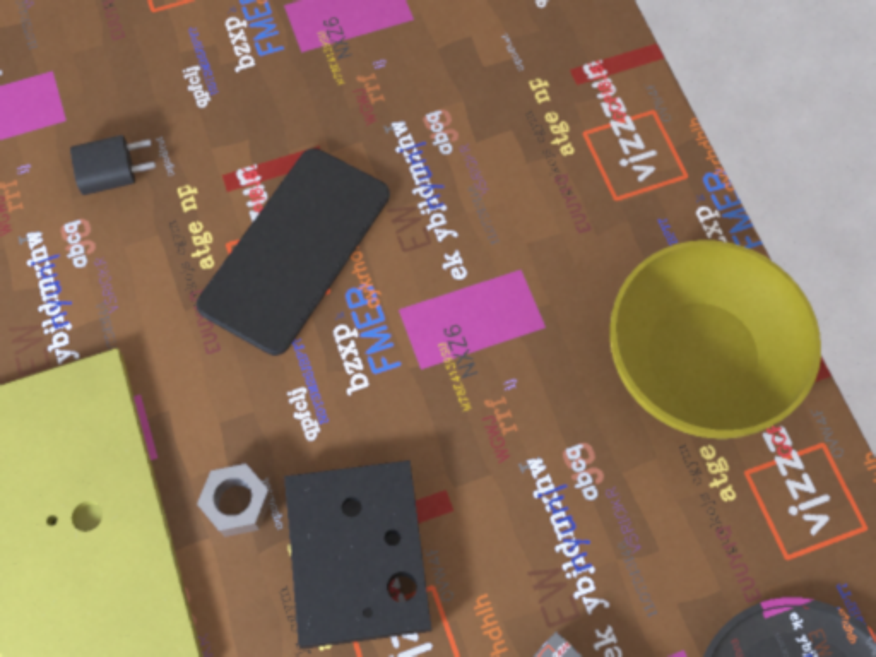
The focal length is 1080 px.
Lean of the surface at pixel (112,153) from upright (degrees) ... 90
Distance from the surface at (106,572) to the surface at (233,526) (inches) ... 3
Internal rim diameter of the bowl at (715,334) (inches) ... 5
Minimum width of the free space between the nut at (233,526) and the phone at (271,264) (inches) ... 3
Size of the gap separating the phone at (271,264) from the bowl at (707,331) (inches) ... 7
